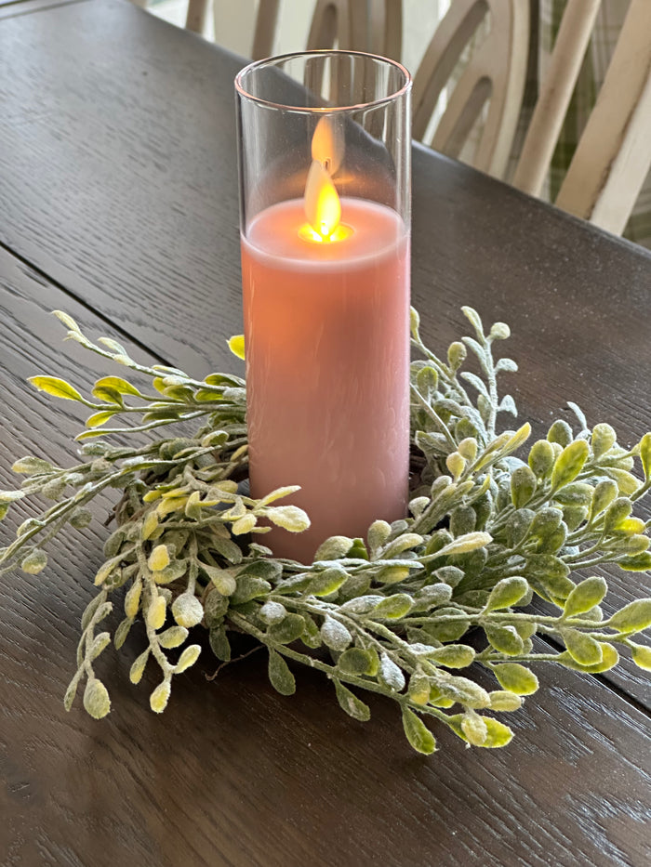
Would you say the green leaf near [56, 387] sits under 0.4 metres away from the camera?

no

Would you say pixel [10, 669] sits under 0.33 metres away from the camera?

no

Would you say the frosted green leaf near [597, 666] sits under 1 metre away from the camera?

yes

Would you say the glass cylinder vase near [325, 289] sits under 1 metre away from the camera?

yes

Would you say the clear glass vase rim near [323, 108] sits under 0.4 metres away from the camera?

no

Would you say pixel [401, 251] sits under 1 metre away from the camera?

yes

